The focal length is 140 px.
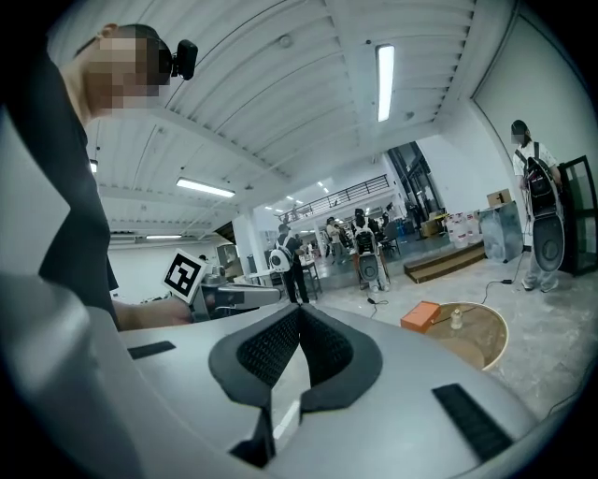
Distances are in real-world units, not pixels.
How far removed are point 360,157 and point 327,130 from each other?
111.5cm

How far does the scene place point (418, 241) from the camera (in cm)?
353.5

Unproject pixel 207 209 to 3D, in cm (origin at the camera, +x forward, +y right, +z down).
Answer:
(340.2, -247.8, -71.5)

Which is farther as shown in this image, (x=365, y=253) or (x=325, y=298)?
(x=325, y=298)

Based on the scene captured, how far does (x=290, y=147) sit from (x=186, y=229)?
4.25 metres

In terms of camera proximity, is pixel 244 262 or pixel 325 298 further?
pixel 244 262

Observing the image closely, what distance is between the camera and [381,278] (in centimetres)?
218.4

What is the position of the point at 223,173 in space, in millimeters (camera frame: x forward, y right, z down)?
(2470, -1496, -1228)

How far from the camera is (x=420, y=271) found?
6.676ft

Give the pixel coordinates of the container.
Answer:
[455, 320]

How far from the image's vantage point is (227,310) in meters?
0.18

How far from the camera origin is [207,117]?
48.90 inches

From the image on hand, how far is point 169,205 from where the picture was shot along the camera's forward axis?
2729 mm

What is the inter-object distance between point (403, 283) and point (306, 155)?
312.1 centimetres

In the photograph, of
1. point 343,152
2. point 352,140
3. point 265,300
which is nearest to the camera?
point 265,300

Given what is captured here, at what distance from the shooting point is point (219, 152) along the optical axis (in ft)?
6.27

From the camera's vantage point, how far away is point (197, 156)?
178.7cm

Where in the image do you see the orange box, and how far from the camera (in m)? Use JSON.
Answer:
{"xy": [420, 314], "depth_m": 0.620}

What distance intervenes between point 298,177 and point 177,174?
2591 mm
